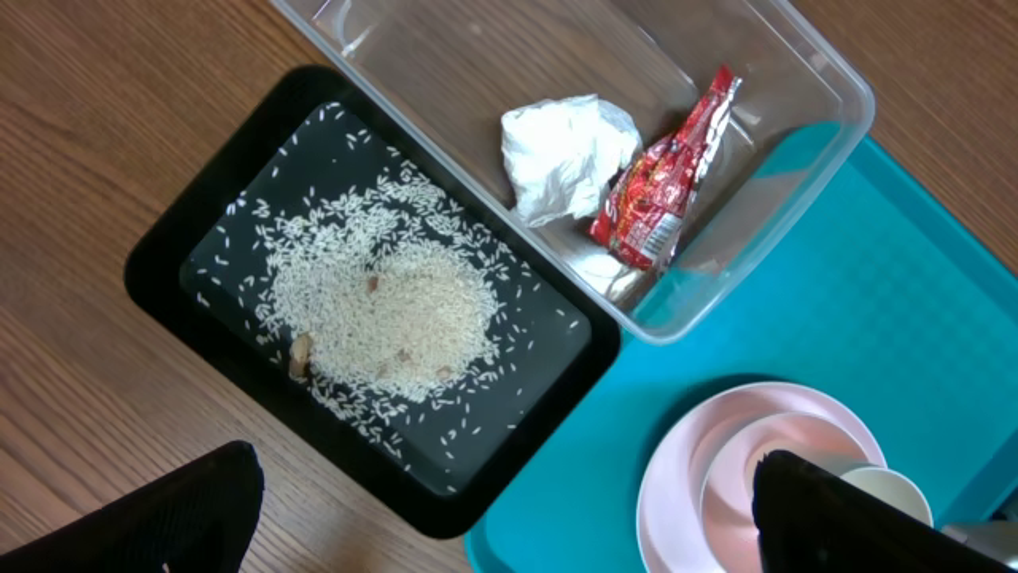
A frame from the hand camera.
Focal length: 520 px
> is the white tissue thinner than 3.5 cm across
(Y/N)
N
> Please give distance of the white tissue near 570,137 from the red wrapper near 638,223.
about 6.9 cm
